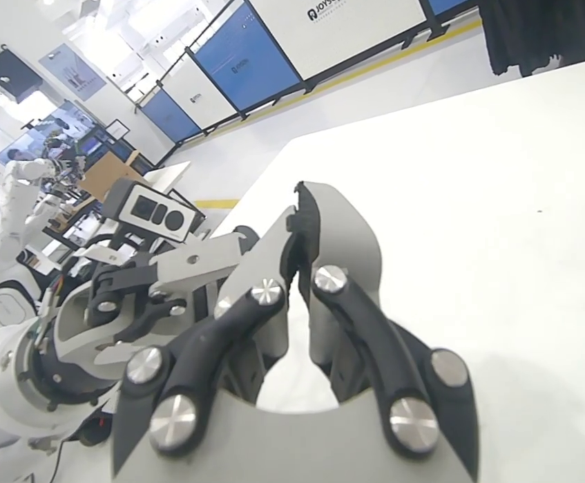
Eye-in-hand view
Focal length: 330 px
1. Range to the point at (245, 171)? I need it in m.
2.57 m from the camera.
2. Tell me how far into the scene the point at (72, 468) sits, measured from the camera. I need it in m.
Its depth is about 1.74 m.
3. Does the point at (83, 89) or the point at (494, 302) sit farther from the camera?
That's the point at (83, 89).
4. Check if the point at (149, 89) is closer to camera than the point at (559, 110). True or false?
false
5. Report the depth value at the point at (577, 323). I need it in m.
The point at (577, 323) sits about 0.20 m away.
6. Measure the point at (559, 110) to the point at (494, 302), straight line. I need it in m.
Close to 0.23 m.
